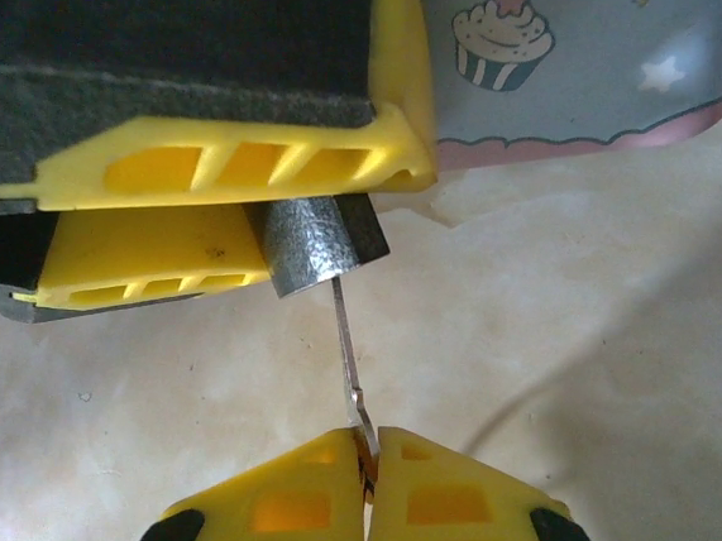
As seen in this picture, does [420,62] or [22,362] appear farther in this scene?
[22,362]

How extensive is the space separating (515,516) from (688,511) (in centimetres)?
4.0

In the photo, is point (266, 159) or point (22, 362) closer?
point (266, 159)

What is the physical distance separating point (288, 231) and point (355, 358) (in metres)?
0.050

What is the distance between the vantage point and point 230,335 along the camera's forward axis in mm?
149

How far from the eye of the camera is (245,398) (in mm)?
135

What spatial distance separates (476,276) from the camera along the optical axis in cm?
12.0

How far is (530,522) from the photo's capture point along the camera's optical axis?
61 millimetres

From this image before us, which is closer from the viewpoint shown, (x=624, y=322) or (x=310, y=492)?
(x=310, y=492)

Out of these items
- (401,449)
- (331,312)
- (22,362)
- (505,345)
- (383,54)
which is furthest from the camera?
(22,362)

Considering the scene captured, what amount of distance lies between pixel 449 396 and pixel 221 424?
2.54 inches

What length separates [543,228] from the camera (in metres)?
0.117

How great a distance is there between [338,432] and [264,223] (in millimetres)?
40

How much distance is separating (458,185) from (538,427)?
0.216ft

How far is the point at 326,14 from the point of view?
54 mm

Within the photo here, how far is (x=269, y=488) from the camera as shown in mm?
71

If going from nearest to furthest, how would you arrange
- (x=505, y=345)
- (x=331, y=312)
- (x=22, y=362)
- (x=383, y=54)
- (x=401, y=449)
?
(x=383, y=54) → (x=401, y=449) → (x=505, y=345) → (x=331, y=312) → (x=22, y=362)

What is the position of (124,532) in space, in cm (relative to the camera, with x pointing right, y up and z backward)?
(-6.4, -7.1, -13.3)

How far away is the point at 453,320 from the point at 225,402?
0.222ft

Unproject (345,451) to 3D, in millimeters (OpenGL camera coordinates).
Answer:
(-2, -29, -81)

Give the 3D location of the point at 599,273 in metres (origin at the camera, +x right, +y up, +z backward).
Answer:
(0.051, -0.001, -0.106)

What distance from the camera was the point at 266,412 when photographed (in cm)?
13.0

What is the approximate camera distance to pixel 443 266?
12.5 cm
